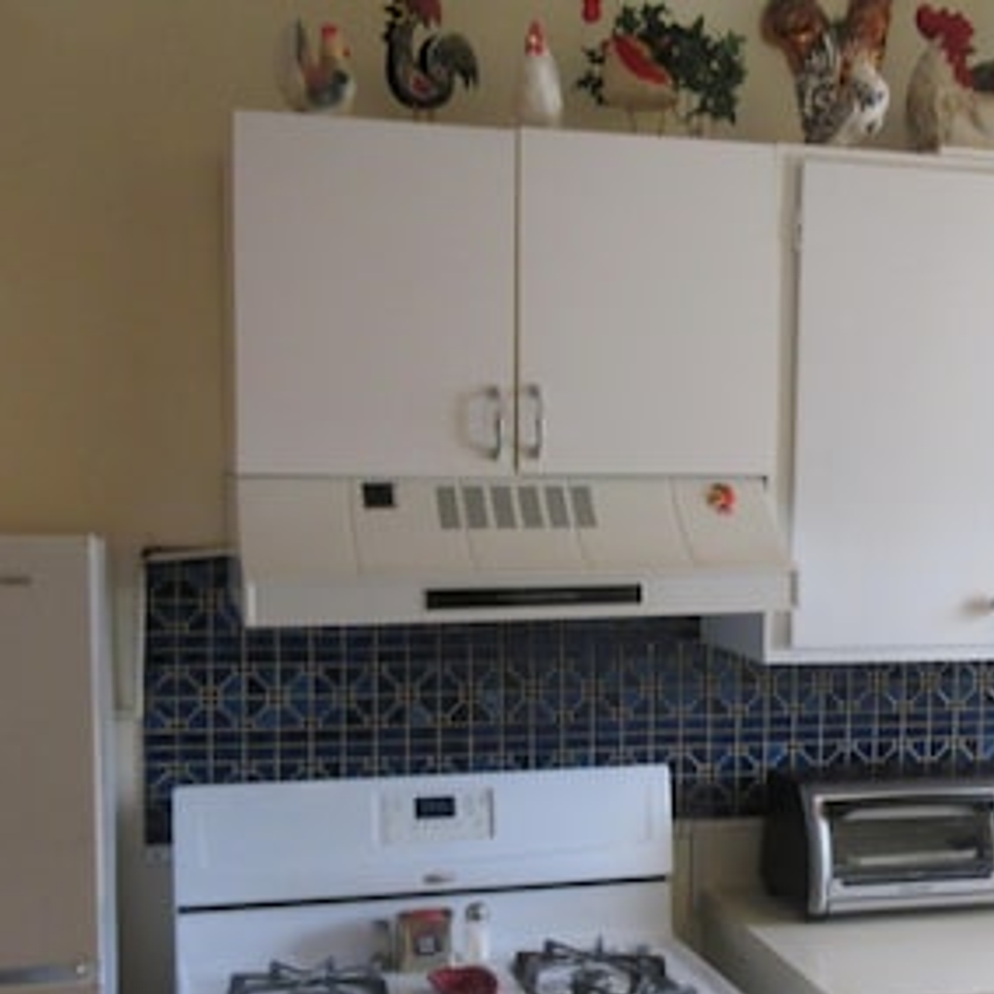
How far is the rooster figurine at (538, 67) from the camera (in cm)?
240.2
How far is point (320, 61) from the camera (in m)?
2.34
